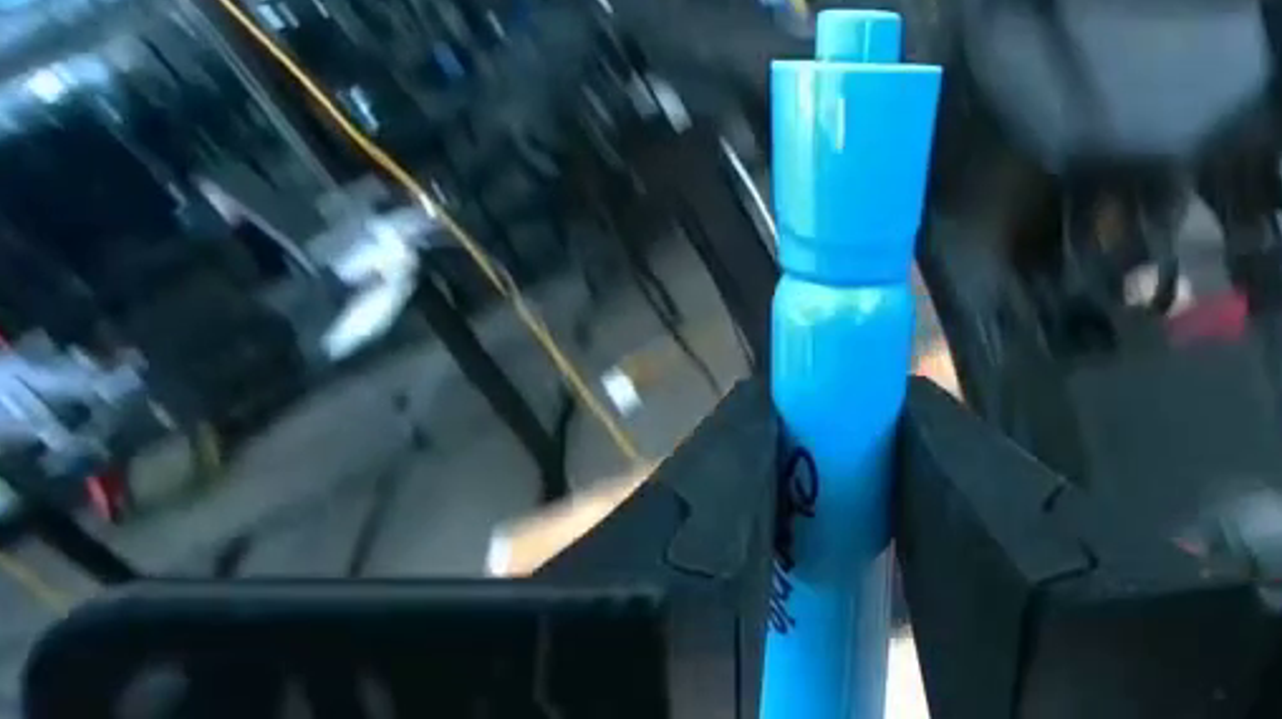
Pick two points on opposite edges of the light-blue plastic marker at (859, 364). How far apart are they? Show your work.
Physical size ≈ 1.7 cm
Endpoints: (773, 363), (907, 365)
Size in pixels = √((907 - 773)² + (365 - 363)²) = 134 px
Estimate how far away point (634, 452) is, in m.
2.194
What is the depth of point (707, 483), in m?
0.074
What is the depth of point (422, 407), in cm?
295.2
